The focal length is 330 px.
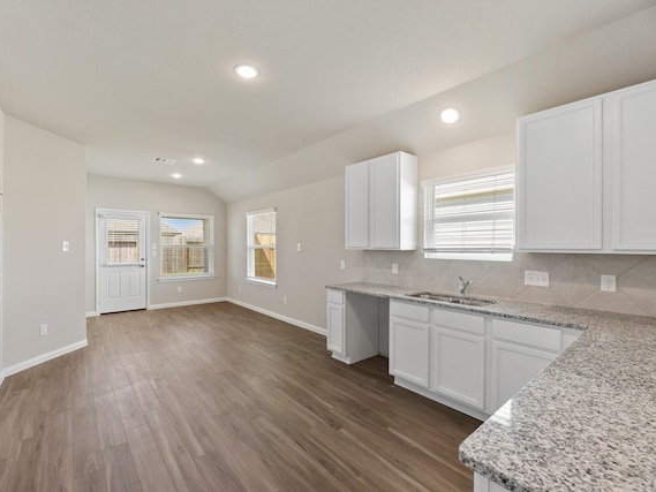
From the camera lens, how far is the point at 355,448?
221 cm

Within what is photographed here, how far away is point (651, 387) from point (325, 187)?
410 cm

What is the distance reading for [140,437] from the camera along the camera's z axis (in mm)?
2297

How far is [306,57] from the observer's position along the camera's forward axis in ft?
7.50

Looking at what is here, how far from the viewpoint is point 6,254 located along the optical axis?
329 cm

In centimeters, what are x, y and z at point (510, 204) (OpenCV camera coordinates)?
(163, -37, 303)

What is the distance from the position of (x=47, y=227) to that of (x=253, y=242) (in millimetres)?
3519

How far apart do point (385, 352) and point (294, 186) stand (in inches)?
116

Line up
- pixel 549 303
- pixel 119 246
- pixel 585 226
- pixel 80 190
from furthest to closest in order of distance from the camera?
1. pixel 119 246
2. pixel 80 190
3. pixel 549 303
4. pixel 585 226

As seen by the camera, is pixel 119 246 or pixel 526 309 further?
pixel 119 246

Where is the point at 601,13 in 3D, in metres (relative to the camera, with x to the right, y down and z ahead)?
(1.50, -1.28, 1.87)

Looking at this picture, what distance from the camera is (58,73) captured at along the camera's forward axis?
8.02 ft

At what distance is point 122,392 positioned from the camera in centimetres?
297

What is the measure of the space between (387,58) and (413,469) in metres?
2.68

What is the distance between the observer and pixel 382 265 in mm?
4060

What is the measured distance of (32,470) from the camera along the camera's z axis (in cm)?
194

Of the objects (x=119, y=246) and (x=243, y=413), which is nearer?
(x=243, y=413)

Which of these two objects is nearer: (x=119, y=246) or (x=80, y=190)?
(x=80, y=190)

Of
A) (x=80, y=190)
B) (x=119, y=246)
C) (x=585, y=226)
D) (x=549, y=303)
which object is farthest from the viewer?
(x=119, y=246)

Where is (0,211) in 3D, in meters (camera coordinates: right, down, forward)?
(-3.27, -0.34, 3.16)

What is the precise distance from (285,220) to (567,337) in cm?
435

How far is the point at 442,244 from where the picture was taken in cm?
350

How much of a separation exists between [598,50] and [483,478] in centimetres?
255
